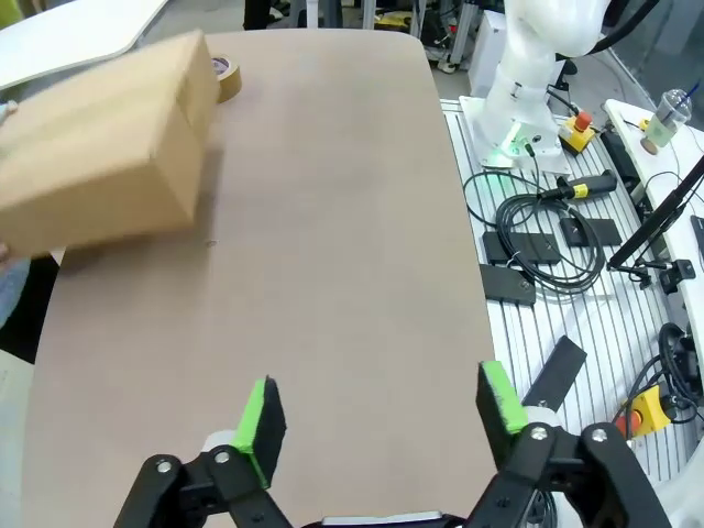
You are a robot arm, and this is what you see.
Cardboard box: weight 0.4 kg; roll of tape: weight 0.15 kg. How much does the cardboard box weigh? The cardboard box weighs 0.4 kg.
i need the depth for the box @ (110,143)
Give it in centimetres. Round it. 32 cm
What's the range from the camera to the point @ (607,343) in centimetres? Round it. 62 cm
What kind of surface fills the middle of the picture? A plain light brown tabletop
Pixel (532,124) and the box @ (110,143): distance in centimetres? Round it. 78 cm
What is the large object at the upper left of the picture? A cardboard box
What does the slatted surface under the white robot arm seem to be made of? It seems to be made of metal.
